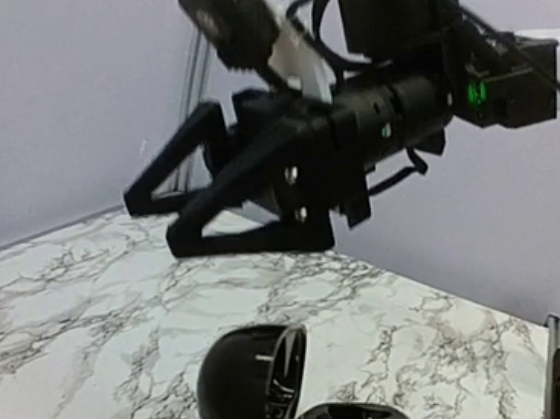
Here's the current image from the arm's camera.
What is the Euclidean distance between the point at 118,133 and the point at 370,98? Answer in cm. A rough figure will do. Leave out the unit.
66

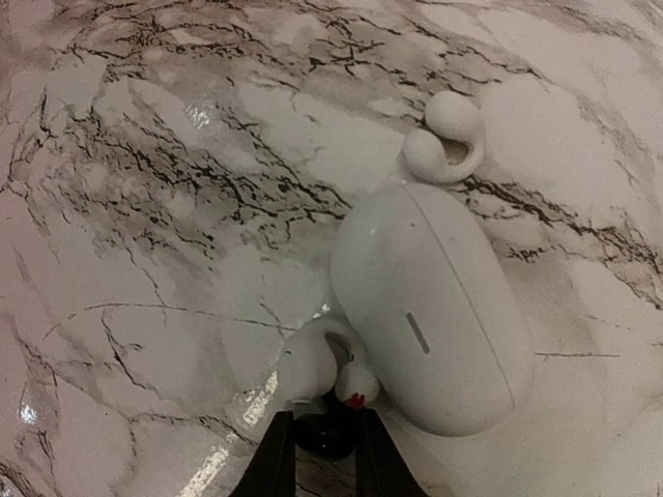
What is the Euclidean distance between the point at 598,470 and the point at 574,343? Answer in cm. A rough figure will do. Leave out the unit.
5

